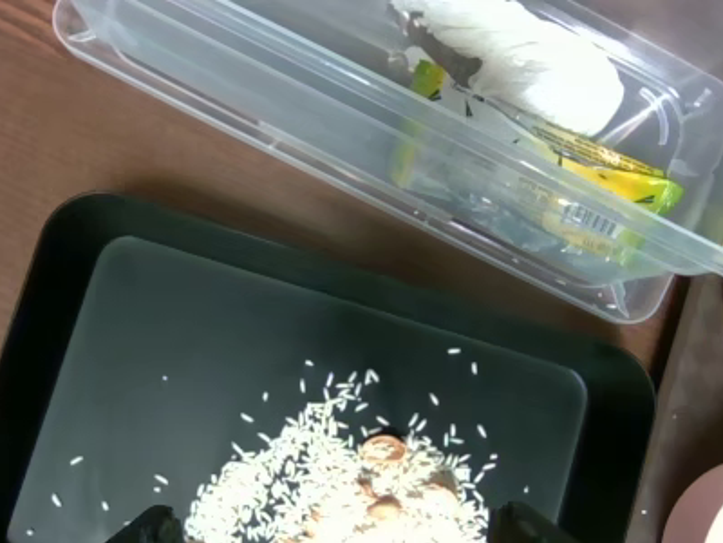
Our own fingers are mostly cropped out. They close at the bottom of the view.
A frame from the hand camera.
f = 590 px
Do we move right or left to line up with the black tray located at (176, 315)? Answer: Left
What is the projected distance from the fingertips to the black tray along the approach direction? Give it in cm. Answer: 18.2 cm
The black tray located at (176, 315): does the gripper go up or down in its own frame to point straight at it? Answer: Down
